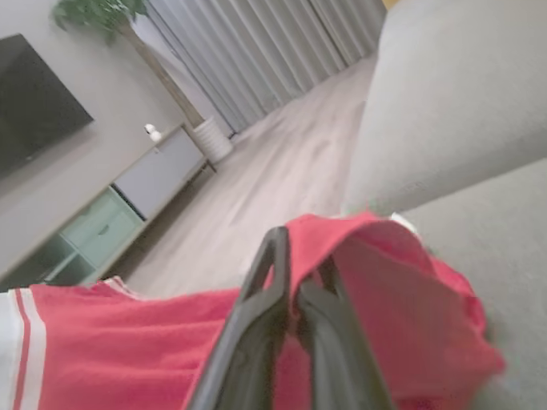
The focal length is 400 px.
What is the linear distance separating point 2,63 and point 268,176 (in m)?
1.847

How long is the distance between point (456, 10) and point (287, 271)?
135.4cm

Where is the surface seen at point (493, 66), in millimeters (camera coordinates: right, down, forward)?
(383, -241, 665)

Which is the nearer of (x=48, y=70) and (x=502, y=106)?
(x=502, y=106)

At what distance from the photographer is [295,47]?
373.1 cm

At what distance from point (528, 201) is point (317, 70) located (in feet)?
12.078

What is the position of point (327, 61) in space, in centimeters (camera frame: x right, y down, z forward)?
(50.9, -135.9, 370.5)

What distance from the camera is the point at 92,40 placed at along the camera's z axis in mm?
3281

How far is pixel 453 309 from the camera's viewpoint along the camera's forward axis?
0.484 feet

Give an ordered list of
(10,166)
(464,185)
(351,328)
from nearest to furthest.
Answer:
(351,328) → (464,185) → (10,166)

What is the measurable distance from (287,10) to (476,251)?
3708 millimetres

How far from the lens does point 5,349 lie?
241 millimetres

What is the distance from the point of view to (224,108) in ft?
14.202

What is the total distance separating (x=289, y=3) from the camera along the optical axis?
3531 mm

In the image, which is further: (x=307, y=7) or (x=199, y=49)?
(x=199, y=49)

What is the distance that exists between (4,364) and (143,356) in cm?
8.1

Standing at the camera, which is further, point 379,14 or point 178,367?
point 379,14

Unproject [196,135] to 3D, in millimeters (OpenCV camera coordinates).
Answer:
(-638, -578, 3318)

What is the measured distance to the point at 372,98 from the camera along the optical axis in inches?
41.68

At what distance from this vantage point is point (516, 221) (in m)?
0.333

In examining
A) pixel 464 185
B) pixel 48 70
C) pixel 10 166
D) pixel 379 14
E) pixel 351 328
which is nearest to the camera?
pixel 351 328

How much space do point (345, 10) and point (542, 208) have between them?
3.559 metres

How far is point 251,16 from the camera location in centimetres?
369.5
